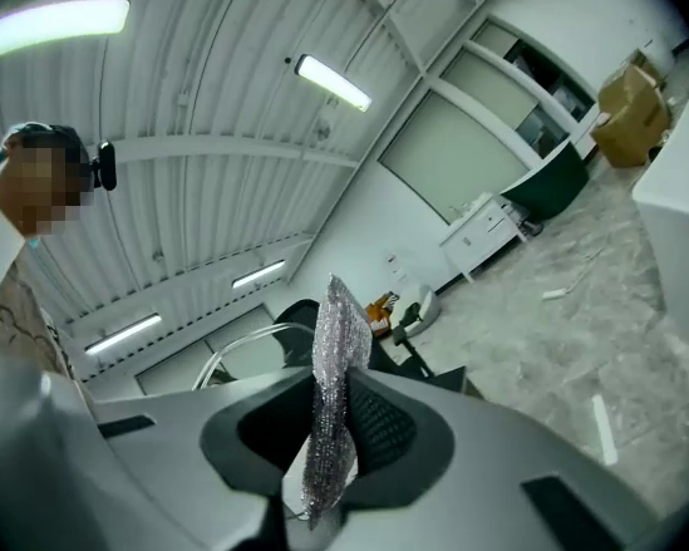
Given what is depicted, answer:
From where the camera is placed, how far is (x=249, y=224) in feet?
8.929

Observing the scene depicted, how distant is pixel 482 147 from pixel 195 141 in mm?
3695

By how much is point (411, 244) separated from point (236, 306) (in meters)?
4.324

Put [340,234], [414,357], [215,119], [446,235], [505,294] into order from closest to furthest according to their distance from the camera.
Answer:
[414,357] → [215,119] → [505,294] → [446,235] → [340,234]

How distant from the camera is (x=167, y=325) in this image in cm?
283.4

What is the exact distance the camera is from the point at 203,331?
3.622 metres

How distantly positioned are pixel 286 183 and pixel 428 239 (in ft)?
8.320

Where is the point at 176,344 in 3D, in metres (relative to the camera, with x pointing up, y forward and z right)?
(-1.500, 3.119, -3.622)

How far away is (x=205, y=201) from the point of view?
5.882 ft

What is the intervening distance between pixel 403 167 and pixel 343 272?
255.0cm

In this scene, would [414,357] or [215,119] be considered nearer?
[414,357]

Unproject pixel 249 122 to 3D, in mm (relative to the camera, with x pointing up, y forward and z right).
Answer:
(1531, 1457, -928)

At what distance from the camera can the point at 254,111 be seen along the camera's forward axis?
1.391m

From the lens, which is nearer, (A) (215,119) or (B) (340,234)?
(A) (215,119)

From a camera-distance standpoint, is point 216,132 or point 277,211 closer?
point 216,132

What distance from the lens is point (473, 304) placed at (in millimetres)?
2026

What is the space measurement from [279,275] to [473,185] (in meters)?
4.964

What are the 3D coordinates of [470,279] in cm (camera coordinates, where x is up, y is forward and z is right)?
(-5.3, 255.0, 186.1)

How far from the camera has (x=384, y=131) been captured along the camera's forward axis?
2.965 m

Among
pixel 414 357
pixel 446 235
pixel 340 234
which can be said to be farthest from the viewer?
pixel 340 234

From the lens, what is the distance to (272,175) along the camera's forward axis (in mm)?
2302

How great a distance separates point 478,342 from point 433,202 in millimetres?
2459

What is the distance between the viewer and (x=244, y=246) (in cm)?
307.2
